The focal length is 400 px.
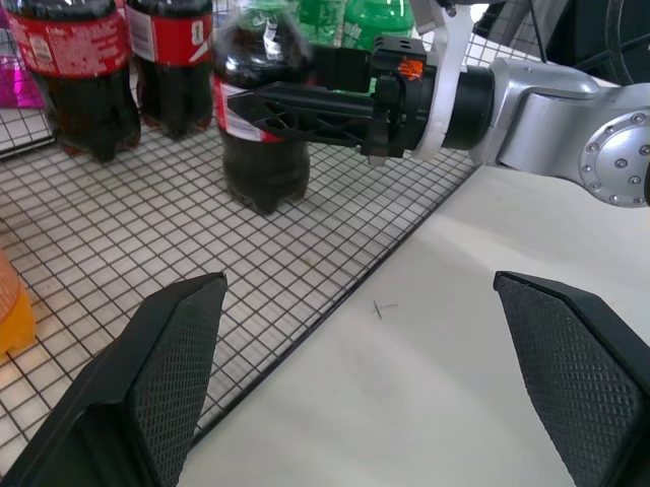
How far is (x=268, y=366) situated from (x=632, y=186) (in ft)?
0.675

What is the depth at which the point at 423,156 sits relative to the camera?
0.223 metres

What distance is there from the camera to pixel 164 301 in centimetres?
7.7

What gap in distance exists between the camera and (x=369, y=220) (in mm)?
292

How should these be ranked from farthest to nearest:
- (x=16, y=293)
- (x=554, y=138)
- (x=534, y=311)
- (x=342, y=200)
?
(x=342, y=200), (x=554, y=138), (x=16, y=293), (x=534, y=311)

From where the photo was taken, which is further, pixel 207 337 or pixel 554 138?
pixel 554 138

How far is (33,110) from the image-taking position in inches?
12.23

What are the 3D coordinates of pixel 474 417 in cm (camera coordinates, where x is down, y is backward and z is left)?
(8.6, -19.9, -7.6)

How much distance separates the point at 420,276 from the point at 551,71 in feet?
0.448

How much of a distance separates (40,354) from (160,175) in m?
0.148

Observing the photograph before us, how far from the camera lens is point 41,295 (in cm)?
21.5

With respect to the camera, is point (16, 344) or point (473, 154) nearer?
point (16, 344)

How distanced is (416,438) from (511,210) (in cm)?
21.6

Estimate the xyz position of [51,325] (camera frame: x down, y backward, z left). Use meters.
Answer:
(0.041, -0.204, 0.140)

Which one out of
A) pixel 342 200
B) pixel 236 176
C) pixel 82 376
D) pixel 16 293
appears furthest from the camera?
pixel 342 200

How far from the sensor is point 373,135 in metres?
0.206

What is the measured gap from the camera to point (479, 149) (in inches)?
8.74

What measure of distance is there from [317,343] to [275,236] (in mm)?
83

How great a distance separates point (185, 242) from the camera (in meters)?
0.253

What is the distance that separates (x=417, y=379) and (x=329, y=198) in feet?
0.490

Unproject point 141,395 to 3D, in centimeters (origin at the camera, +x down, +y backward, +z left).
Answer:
(2.3, -6.1, 2.8)

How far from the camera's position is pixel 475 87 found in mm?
204

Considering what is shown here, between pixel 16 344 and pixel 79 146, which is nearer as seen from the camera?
pixel 16 344
